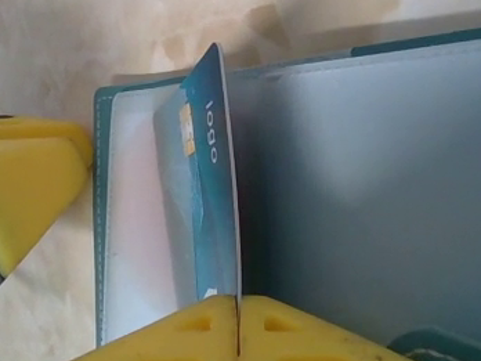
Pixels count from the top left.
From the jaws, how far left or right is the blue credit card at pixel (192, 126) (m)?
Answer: Left: 0.010 m.
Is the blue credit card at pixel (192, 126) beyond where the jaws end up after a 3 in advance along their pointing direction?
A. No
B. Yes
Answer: A.
